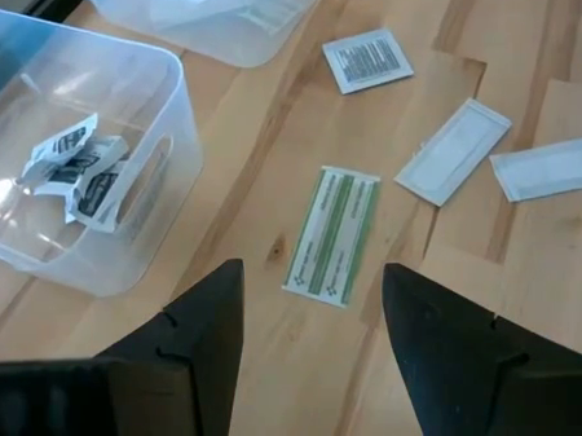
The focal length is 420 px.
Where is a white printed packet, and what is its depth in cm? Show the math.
Pixel: (57, 150)
Endpoints: (19, 181), (97, 117)
Size in pixels = sqrt((97 - 19)^2 + (181 - 117)^2) = 101 px
Actual size: about 6.7 cm
Depth = focal length * actual size / size in pixels = 420 * 6.7 / 101 = 27.9 cm
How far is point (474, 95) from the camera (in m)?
0.300
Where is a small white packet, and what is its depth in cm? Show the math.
Pixel: (433, 175)
Endpoints: (435, 135), (473, 170)
Size in pixels = sqrt((473 - 435)^2 + (170 - 135)^2) = 52 px
Actual size: about 3.5 cm
Depth = focal length * actual size / size in pixels = 420 * 3.5 / 52 = 28.3 cm
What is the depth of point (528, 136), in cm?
28.1
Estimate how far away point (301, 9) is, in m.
0.343
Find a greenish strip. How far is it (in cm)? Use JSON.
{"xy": [333, 224], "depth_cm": 26.5}
